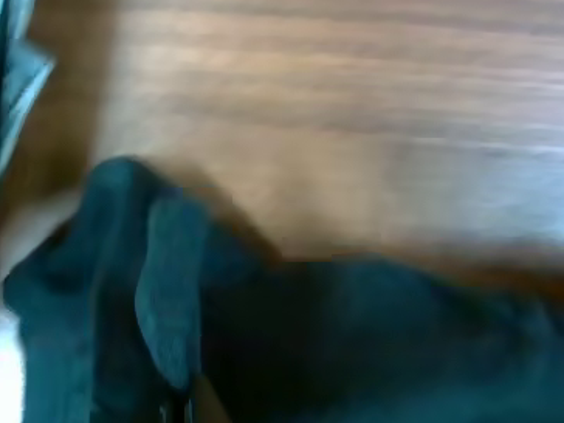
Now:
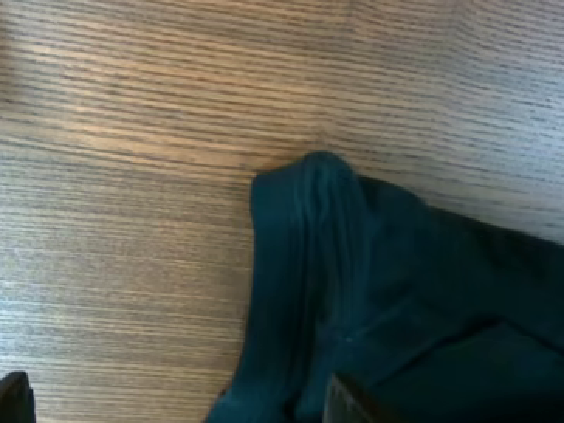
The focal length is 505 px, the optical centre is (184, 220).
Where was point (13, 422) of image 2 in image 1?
on the gripper
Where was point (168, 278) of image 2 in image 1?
out of view
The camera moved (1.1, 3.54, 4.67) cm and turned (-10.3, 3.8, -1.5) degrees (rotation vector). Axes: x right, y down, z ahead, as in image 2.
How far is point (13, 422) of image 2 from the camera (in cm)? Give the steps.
Same point in image 1: it moves with the camera, so can't triangulate
Depth by eye ~ 8.4 cm
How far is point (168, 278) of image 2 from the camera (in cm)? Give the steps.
Same point in image 1: out of view, so can't triangulate
Depth by eye ~ 19.9 cm
